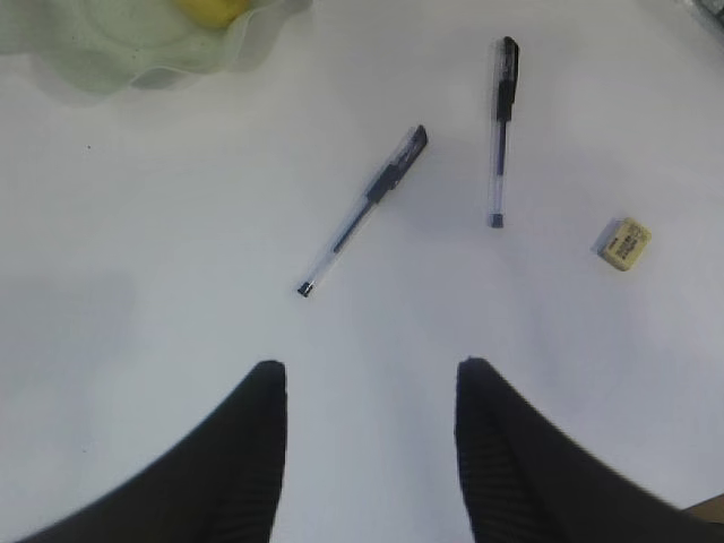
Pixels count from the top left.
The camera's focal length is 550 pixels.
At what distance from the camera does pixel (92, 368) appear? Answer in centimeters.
35.6 cm
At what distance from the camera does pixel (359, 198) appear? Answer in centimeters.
39.6 cm
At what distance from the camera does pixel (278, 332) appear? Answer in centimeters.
37.1 cm
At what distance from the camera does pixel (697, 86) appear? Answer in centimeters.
44.1 cm
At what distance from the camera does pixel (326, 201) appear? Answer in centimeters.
39.4 cm
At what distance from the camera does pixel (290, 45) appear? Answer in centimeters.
41.8 cm
